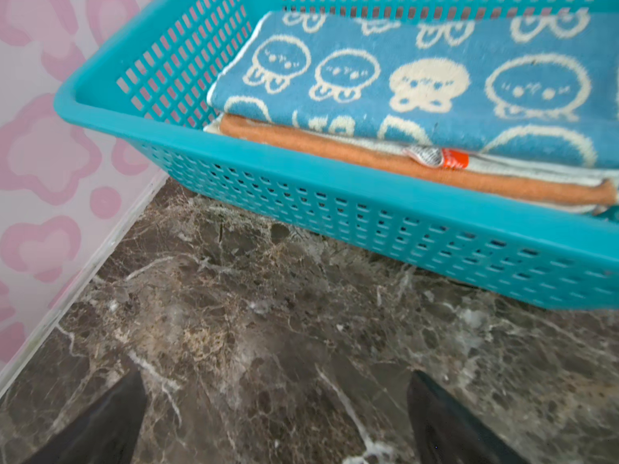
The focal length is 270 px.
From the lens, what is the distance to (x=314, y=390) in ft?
0.531

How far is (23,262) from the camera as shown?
211mm

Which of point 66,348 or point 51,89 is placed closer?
point 66,348

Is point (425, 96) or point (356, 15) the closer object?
point (425, 96)

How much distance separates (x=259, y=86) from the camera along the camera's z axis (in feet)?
0.707

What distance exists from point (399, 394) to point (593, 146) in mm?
149

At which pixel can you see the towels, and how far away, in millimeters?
(420,94), 203 millimeters

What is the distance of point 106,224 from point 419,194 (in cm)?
31.4

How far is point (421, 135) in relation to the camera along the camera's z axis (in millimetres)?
171

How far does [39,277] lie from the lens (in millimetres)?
225

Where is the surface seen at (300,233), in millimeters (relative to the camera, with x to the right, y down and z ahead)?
(-9, 1, 213)

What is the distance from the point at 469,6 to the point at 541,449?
11.42 inches

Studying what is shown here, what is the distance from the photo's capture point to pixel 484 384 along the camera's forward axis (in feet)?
0.527

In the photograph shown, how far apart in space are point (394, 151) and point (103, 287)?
0.242 metres

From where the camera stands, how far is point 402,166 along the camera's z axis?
0.187 m

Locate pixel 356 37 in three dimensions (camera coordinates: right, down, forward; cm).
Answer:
(3.7, -15.4, 23.7)

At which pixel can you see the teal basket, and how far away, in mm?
(315, 174), 102 mm

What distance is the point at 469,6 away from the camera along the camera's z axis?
0.246m

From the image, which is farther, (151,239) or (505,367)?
(151,239)
